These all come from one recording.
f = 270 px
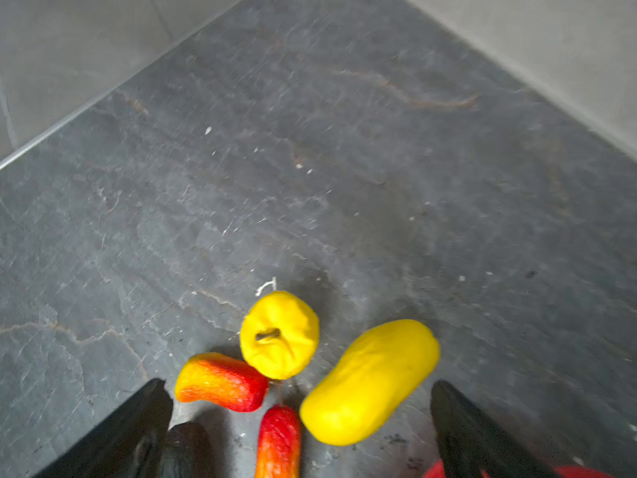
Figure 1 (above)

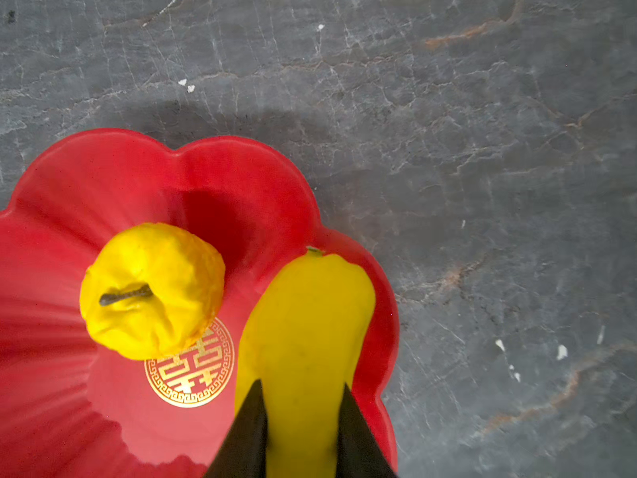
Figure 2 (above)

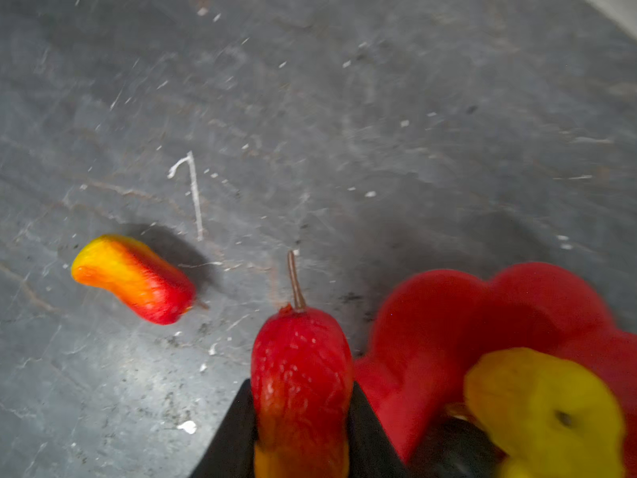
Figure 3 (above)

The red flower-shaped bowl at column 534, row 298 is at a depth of 192 mm.
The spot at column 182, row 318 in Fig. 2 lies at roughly 120 mm from the camera.
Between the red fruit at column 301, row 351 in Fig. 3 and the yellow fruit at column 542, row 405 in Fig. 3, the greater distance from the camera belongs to the yellow fruit.
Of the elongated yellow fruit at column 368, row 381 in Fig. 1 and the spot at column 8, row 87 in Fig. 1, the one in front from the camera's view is the elongated yellow fruit at column 368, row 381 in Fig. 1.
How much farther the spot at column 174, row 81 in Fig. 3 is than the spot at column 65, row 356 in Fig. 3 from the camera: 36 mm.
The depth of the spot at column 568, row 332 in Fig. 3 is 194 mm.
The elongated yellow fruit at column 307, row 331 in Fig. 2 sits 87 mm from the camera.
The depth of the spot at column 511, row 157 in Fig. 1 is 306 mm.
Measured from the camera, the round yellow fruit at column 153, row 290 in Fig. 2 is 120 mm away.
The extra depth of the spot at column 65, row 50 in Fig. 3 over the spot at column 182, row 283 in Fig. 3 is 36 mm.
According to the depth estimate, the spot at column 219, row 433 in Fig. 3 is 67 mm from the camera.
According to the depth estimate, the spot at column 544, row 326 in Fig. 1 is 258 mm from the camera.
